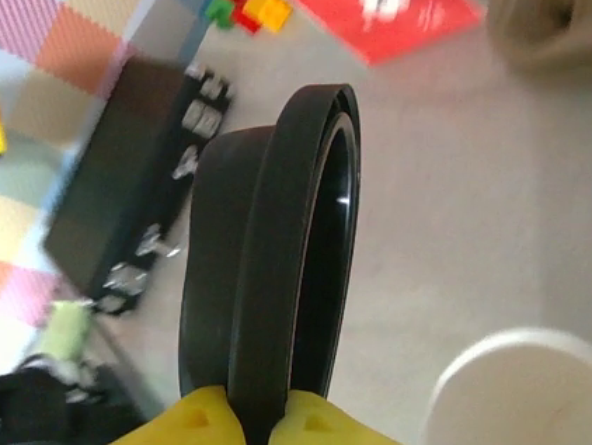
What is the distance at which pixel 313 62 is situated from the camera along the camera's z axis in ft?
1.813

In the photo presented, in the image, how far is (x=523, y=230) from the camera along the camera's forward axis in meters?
0.358

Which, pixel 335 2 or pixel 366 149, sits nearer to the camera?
pixel 335 2

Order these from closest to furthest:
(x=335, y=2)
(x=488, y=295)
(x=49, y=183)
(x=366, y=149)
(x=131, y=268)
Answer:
(x=488, y=295) < (x=335, y=2) < (x=366, y=149) < (x=131, y=268) < (x=49, y=183)

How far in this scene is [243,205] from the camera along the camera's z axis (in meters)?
0.102

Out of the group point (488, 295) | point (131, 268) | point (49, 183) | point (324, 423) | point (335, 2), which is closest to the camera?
point (324, 423)

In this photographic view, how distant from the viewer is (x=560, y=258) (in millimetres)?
337

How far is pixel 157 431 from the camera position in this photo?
7.5 cm

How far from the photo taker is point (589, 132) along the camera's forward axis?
0.350 m

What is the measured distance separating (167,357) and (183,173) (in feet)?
0.648

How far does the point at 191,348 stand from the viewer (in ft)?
0.326

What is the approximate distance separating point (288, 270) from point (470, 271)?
0.311m

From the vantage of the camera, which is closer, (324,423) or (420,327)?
(324,423)

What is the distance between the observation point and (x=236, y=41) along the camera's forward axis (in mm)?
666

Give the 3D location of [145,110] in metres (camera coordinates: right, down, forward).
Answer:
(-0.176, -0.131, 0.628)

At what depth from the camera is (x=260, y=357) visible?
8.2 cm

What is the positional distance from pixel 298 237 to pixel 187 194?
547 millimetres

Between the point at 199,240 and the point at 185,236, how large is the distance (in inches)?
19.85

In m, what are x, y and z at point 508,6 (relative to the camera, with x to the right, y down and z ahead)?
(0.126, -0.129, 0.337)

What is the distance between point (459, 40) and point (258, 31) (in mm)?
276

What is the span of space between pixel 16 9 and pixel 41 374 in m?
0.444

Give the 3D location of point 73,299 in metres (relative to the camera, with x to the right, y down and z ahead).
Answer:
(-0.310, 0.108, 0.744)

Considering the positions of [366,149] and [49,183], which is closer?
[366,149]
